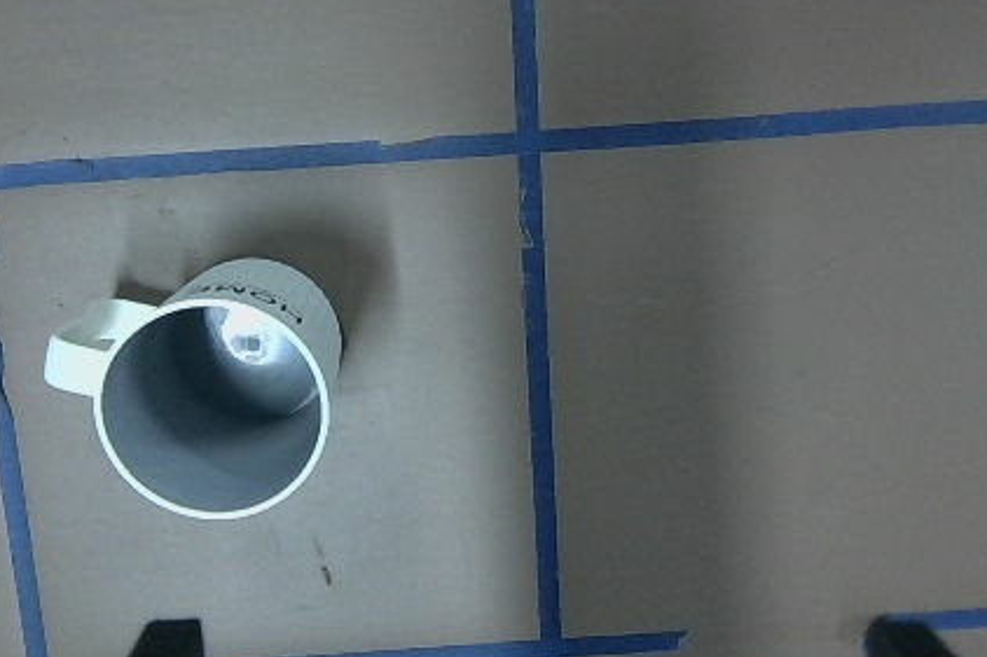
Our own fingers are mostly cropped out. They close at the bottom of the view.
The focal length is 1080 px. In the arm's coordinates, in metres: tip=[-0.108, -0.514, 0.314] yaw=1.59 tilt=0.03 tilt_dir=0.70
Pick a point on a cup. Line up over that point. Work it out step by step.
Cup: at (206, 382)
Where the gripper would land: (462, 286)
Offset right in the image ≈ -0.114 m
Offset up in the image ≈ -0.039 m
Image right, in the arm's axes = (cos(yaw), sin(yaw)) = (cos(1.59), sin(1.59)) = (-0.019, 1.000)
Image up, in the arm's axes = (-sin(yaw), cos(yaw)) = (-1.000, -0.019)
Move = offset right × image right + offset up × image up = -0.114 × (-0.019, 1.000) + (-0.039) × (-1.000, -0.019) = (0.041, -0.113) m
Target = tip + move = (-0.108, -0.514) + (0.041, -0.113) = (-0.067, -0.627) m
Distance to move = √(0.041² + (-0.113)²) = 0.120 m
Lined up already (within 0.02 m)? 0.120 ≥ 0.02, so no
